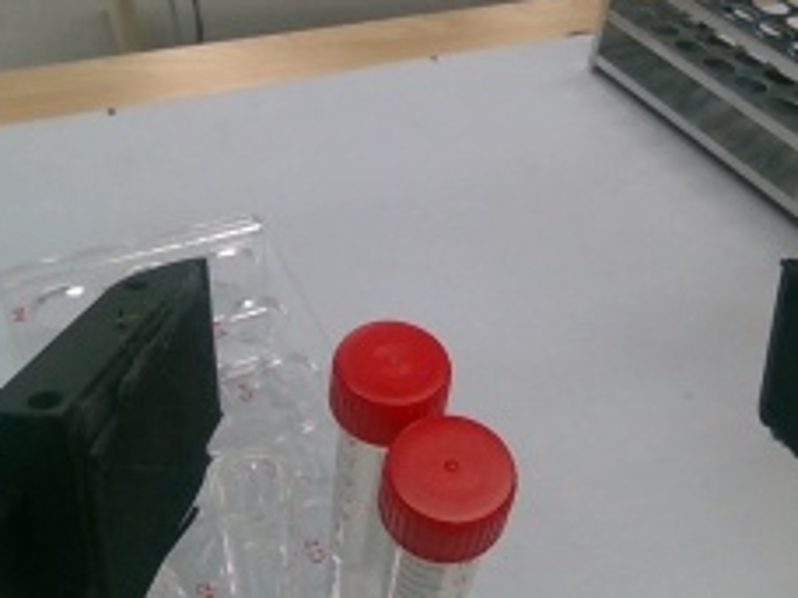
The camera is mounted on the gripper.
Does the red cap near (x=446, y=494) measure less than 30 mm from side to side? Answer: Yes
